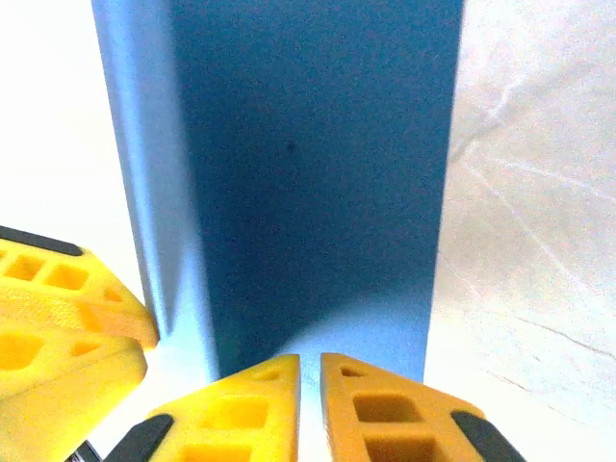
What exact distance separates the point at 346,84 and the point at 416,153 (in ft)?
0.082

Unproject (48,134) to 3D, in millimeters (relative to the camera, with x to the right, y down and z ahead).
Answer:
(-170, -65, 249)

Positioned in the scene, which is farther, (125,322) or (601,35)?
(125,322)

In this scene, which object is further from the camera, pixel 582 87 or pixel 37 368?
pixel 37 368

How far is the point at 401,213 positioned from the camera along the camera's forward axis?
0.319 feet

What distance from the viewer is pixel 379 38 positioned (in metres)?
0.089

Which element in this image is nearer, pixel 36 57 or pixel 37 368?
pixel 37 368

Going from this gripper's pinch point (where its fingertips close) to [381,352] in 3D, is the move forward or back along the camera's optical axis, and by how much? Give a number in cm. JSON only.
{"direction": "forward", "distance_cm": 1.9}

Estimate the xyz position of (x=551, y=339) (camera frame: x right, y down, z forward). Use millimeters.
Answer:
(54, 23, 82)

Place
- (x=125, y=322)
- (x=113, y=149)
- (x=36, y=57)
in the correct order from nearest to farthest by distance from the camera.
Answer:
(x=125, y=322), (x=113, y=149), (x=36, y=57)

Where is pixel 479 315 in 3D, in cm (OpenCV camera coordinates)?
(4.3, 2.0, 9.1)

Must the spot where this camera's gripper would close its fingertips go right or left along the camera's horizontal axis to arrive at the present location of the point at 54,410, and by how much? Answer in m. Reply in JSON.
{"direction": "left", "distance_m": 0.061}

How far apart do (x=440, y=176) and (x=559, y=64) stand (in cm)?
3.1

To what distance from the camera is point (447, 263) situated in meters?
0.093

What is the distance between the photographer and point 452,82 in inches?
3.24

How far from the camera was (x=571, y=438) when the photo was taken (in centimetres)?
8.4

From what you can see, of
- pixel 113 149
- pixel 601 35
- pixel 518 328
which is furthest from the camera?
pixel 113 149

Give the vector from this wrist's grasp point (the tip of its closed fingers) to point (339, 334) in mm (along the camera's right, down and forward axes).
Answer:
(10, -3, 27)

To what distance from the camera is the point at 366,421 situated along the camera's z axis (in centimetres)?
7.3

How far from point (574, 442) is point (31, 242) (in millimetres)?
160

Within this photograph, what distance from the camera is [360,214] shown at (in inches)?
4.11

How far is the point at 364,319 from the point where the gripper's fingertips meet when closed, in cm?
2.8

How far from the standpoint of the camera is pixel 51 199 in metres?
0.278

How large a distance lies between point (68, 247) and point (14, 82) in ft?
0.725

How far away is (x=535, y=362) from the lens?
0.085 m
